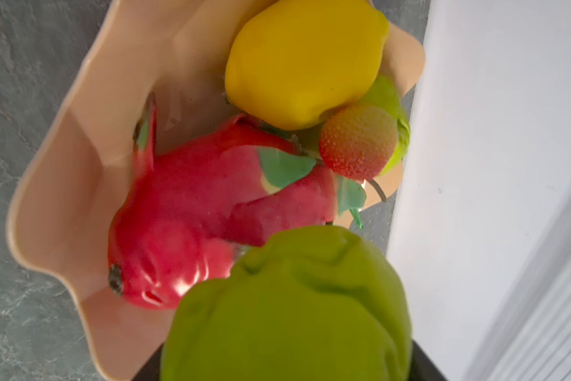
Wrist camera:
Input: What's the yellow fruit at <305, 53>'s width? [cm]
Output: 5.4
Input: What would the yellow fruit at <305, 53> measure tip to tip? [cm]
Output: 8.6
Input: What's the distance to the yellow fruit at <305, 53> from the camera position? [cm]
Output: 14.9
